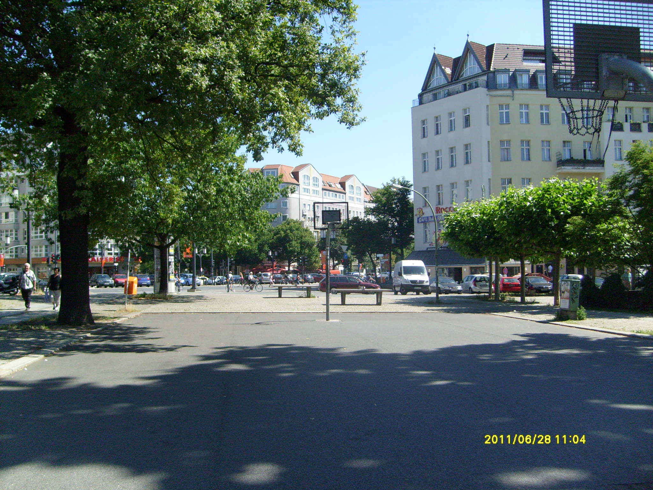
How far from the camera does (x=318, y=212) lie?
231 ft

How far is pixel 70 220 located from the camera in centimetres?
1462

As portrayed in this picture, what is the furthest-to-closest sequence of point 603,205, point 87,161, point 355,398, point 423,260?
1. point 423,260
2. point 603,205
3. point 87,161
4. point 355,398

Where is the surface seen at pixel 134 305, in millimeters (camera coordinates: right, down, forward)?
(-9009, 2823, 26250)

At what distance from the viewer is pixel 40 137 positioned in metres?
11.6

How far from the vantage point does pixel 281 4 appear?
1359cm

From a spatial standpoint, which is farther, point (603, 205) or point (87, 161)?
point (603, 205)

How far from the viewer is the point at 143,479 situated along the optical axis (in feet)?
13.7

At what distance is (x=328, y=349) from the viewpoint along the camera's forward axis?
35.9 feet

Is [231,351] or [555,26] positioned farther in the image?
[231,351]

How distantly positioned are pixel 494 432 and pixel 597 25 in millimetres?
6616

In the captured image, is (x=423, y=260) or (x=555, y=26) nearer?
(x=555, y=26)

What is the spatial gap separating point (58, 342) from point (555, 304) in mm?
20880

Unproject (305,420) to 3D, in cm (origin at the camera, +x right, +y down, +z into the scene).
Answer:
(-22, 179, 571)

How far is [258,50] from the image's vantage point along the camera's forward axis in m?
12.3

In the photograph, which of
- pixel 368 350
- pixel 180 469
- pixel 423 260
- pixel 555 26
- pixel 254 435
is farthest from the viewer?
pixel 423 260

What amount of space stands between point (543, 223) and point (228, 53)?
695 inches

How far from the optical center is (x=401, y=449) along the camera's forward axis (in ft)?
15.7

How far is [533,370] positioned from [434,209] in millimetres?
47818

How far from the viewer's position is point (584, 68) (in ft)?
28.5

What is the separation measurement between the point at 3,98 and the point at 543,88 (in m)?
48.2

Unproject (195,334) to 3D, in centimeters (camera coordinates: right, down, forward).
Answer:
(-326, 223, 1388)

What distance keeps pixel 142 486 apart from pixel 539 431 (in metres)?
3.57
